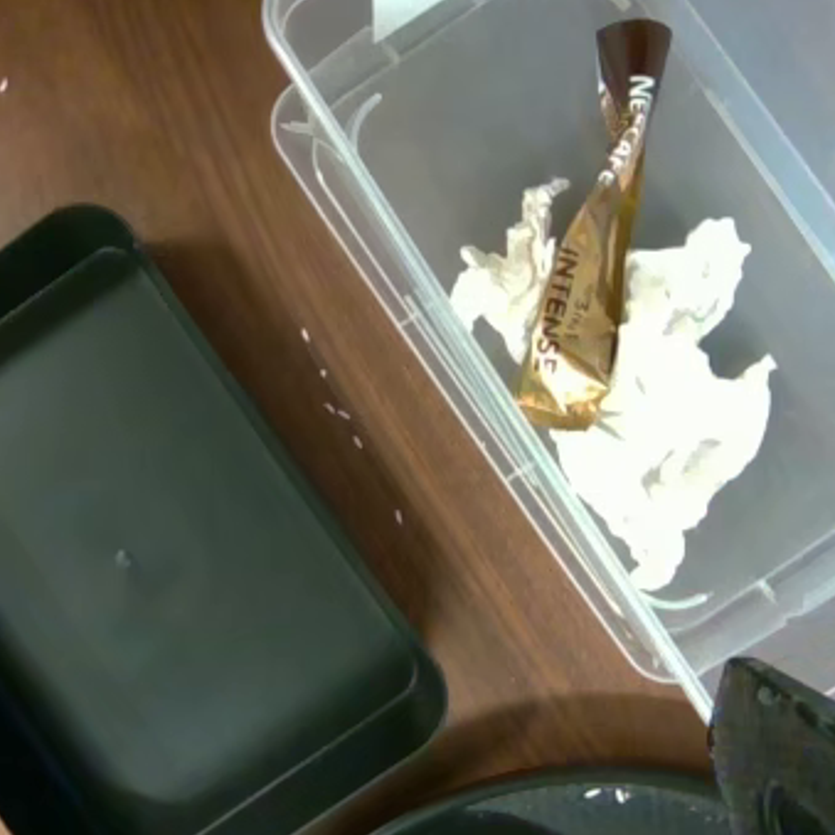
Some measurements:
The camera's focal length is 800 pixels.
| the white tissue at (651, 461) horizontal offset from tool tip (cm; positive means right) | 13.6 |
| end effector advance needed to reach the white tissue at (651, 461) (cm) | 22.8 |
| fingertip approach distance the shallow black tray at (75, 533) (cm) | 23.9 |
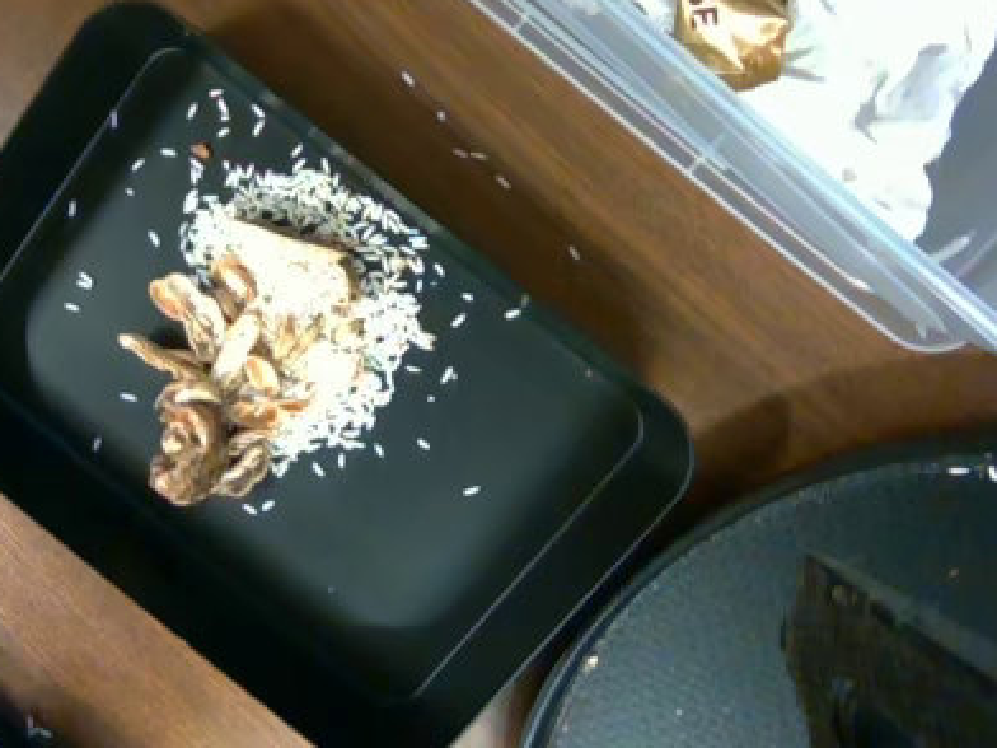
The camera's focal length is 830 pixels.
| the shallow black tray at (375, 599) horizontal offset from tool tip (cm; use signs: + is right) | -0.6 |
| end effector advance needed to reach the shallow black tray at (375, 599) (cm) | 18.7 |
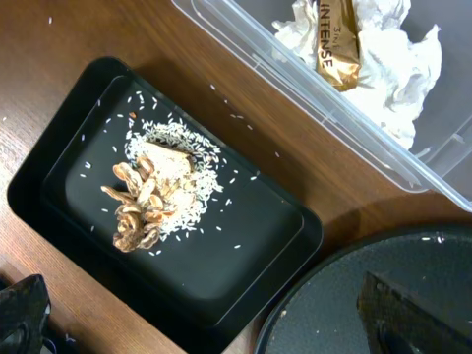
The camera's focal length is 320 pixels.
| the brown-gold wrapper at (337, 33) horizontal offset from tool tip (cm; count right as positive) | 11.4 |
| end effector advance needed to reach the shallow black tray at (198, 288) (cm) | 18.8 |
